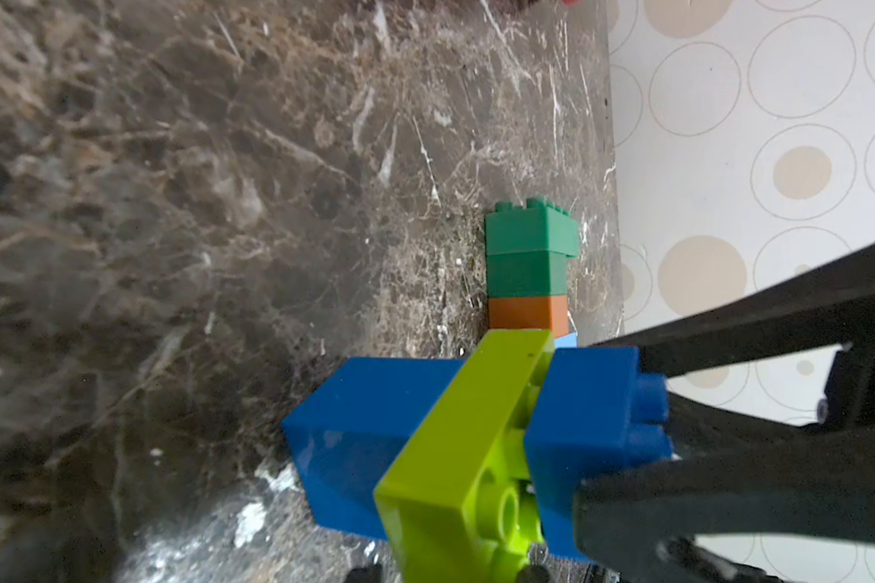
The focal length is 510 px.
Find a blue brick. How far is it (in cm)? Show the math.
Location: (601, 409)
Opposite edges: (527, 457), (671, 447)
Span in the image = sqrt((671 - 527)^2 + (457 - 447)^2) = 144 px
Real span ≈ 2.7 cm
Depth = focal length * real span / span in the image = 510 * 2.7 / 144 = 9.6 cm
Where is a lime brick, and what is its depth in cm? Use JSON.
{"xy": [454, 501], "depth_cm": 8.9}
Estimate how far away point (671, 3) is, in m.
0.643
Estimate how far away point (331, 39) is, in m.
0.151
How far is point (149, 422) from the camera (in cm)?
9.8
